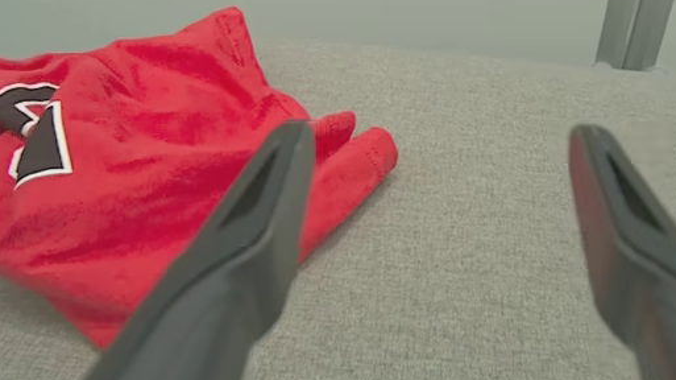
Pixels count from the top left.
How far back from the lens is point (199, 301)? 7.9 centimeters
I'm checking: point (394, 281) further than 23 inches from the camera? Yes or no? no
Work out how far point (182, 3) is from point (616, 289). 78.0 centimeters
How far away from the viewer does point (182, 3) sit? 78.6 centimeters
